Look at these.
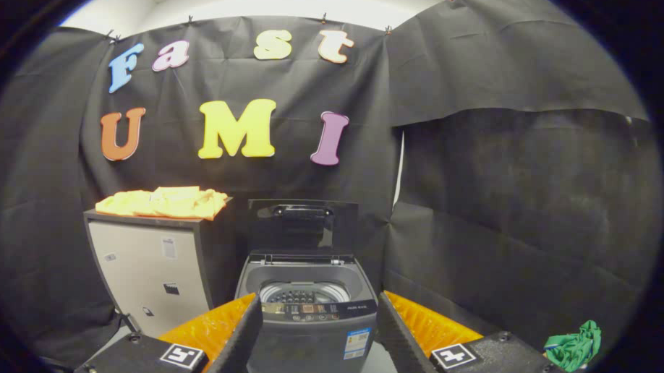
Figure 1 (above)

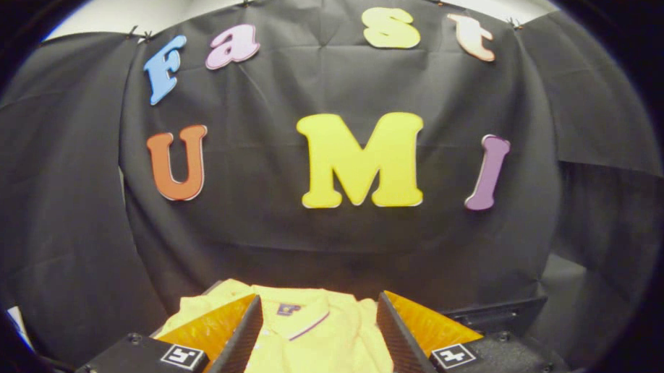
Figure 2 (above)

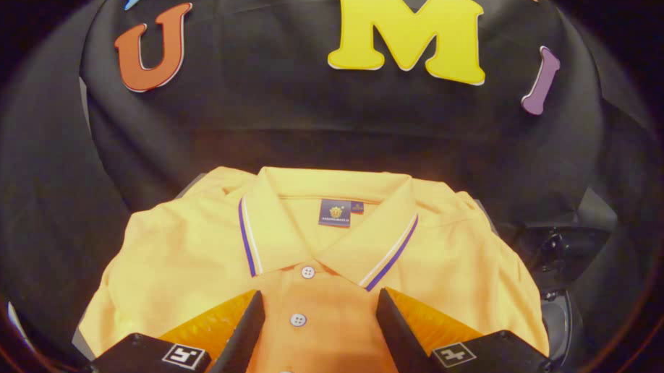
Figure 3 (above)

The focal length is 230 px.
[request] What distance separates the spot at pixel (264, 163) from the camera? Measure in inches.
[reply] 23.5 inches
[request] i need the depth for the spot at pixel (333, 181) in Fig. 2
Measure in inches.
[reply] 26.7 inches
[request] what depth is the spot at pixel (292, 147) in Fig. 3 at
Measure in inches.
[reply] 22.3 inches
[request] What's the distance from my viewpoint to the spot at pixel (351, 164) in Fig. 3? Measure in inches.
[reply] 23.2 inches
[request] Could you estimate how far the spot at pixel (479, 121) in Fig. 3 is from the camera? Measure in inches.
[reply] 19.4 inches
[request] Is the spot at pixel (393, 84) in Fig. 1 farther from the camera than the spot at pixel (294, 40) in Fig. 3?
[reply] yes
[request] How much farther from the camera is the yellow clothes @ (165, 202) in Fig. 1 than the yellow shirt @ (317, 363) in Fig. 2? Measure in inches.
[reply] 11.3 inches
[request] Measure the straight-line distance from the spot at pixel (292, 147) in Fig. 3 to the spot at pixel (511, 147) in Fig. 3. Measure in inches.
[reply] 25.0 inches
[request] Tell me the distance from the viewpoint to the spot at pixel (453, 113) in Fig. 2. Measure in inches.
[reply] 24.1 inches
